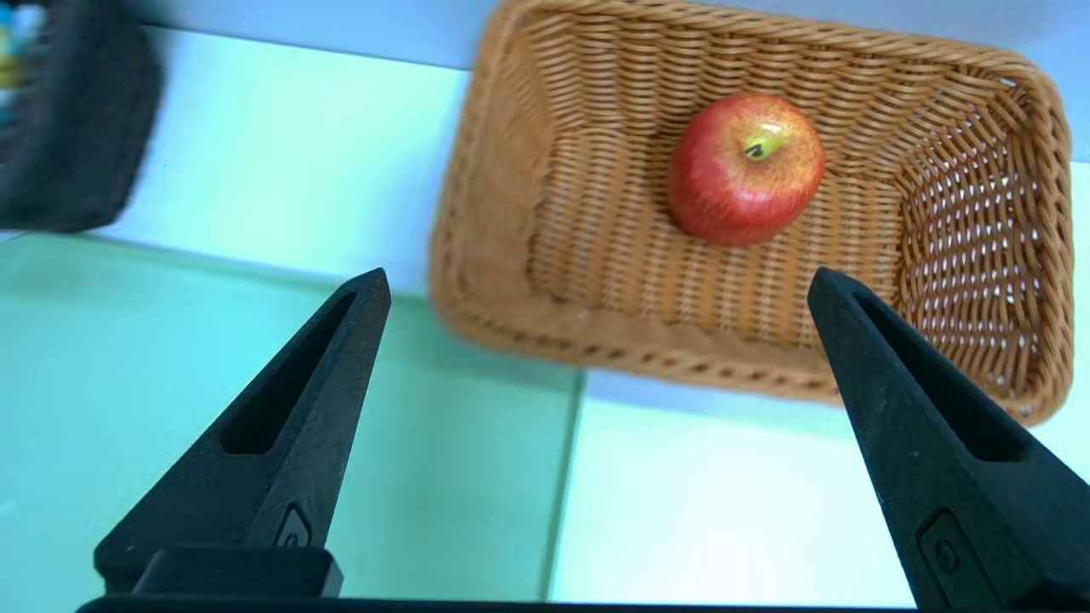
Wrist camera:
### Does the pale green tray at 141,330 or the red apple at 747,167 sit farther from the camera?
pale green tray

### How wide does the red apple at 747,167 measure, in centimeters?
7.2

